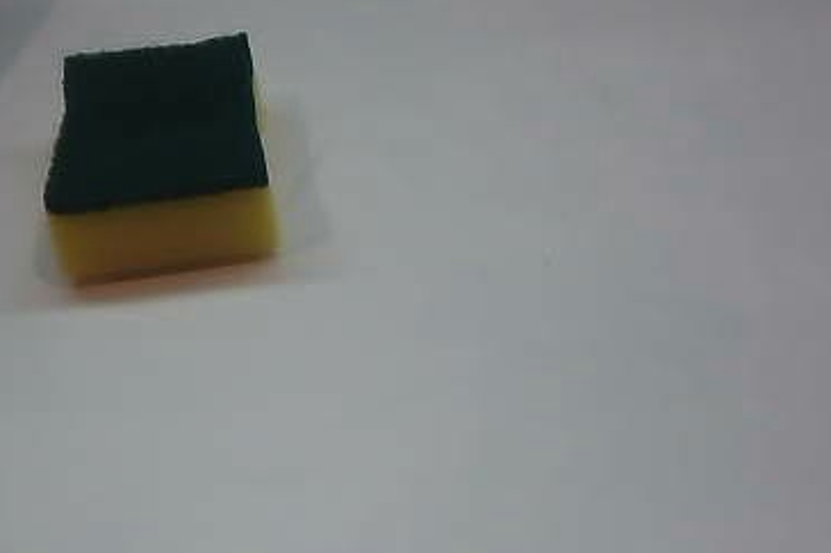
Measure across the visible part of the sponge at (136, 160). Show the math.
Actual size ~ 6.8 cm
Opposite edges: (48, 173), (260, 143)
Size in the image = sqrt((260 - 48)**2 + (173 - 143)**2) = 214 px
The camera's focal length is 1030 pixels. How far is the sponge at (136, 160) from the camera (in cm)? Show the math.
Distance from the camera = focal length * actual size / size in the image = 1030 * 6.8 / 214 = 32.7 cm
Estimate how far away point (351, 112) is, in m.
0.392
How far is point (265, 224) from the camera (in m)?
0.323
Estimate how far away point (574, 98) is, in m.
0.380
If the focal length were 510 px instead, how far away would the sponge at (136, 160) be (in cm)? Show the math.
Distance from the camera = focal length * actual size / size in the image = 510 * 6.8 / 214 = 16.2 cm
